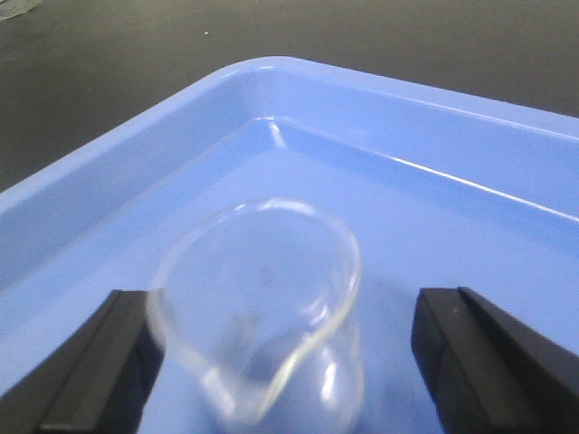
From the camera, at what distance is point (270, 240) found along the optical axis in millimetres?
179

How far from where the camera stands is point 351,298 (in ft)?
0.568

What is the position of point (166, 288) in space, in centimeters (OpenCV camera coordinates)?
(-5.0, 3.6, 18.5)

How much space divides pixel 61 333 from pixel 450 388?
15.4 centimetres

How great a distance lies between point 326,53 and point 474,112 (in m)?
0.191

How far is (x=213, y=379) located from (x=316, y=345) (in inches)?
1.49

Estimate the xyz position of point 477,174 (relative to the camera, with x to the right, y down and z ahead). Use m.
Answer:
(0.080, -0.012, 0.192)

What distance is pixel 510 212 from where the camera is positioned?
0.595 ft

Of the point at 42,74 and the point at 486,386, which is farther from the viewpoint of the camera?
the point at 42,74

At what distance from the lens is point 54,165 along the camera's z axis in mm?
207

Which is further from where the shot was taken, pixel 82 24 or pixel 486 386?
pixel 82 24

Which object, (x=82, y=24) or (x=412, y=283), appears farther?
(x=82, y=24)

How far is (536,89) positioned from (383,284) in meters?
0.177

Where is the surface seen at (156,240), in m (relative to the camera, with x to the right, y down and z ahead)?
(-0.064, 0.018, 0.215)

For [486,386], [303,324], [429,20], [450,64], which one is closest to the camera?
[486,386]

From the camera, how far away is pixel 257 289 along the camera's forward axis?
0.176m

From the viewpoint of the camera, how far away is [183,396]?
0.504ft

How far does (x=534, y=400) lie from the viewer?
0.239ft

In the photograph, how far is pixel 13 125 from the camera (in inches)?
13.12

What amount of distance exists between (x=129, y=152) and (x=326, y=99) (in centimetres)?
10.1

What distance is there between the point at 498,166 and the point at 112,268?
0.173 m

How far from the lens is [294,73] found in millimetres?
237

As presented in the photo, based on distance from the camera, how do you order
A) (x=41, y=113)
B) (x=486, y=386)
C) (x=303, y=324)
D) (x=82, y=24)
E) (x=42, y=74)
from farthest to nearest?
(x=82, y=24) > (x=42, y=74) > (x=41, y=113) > (x=303, y=324) > (x=486, y=386)
